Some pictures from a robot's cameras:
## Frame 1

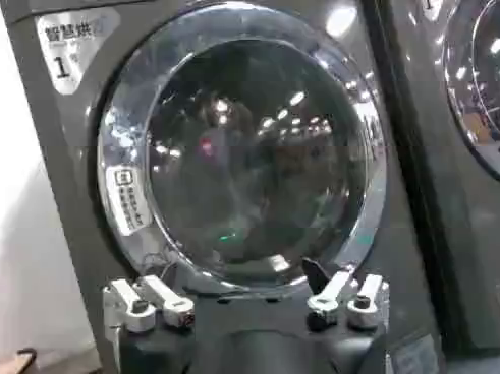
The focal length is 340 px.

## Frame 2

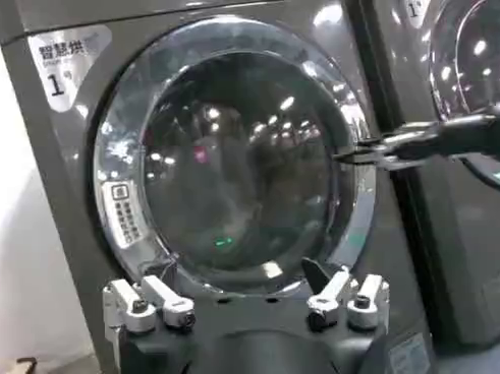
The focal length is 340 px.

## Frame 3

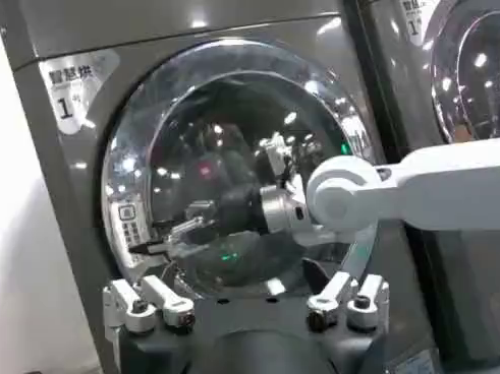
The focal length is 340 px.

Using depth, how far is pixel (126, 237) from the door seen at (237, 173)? approximately 233 millimetres
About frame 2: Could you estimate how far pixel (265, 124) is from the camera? approximately 673 millimetres
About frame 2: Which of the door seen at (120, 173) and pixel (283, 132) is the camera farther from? pixel (283, 132)
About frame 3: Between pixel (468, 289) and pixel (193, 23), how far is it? approximately 835 millimetres
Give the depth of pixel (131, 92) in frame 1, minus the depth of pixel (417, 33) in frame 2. -310 millimetres
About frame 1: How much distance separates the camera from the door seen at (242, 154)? approximately 633 millimetres
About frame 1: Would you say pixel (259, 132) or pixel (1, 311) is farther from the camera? pixel (1, 311)
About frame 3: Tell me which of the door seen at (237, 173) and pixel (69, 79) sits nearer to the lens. pixel (69, 79)
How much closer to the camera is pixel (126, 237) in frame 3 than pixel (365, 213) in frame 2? 200 millimetres
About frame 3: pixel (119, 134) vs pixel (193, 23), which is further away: pixel (193, 23)
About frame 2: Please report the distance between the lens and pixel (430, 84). approximately 826 millimetres
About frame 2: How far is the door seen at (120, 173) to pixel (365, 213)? approximately 489 millimetres
